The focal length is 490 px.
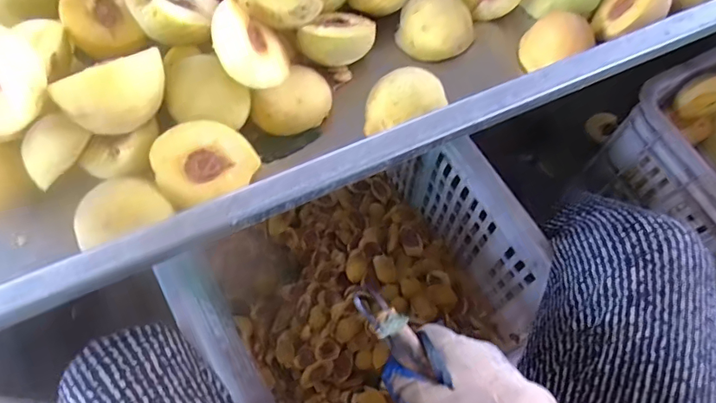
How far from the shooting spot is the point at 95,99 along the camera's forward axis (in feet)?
1.051

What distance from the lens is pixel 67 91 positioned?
315mm

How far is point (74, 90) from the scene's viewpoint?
12.37 inches

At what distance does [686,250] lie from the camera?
0.371 metres

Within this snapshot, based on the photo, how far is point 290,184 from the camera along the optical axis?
0.328 metres

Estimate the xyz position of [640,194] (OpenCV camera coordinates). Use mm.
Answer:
(374, -9, 648)

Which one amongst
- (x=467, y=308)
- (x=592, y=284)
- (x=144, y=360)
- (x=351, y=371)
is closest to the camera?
(x=144, y=360)

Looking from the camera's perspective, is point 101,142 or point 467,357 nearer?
point 467,357

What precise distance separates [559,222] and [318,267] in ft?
1.135

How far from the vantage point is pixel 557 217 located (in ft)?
1.672

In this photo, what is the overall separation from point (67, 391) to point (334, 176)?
24.2cm

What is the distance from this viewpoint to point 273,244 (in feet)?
2.442

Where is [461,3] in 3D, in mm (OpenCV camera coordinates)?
(91, -173, 437)

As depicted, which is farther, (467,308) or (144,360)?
(467,308)

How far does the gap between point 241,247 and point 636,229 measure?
0.517 metres

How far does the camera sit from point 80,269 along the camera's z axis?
0.984 ft

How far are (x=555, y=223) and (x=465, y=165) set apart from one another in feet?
0.378

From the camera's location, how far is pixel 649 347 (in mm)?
353

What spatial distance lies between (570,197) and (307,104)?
0.327 metres

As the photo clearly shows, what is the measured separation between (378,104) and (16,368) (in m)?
0.582

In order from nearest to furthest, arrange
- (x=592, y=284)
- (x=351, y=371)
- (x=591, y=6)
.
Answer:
1. (x=592, y=284)
2. (x=591, y=6)
3. (x=351, y=371)

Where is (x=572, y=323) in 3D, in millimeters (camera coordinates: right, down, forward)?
(174, 99, 391)
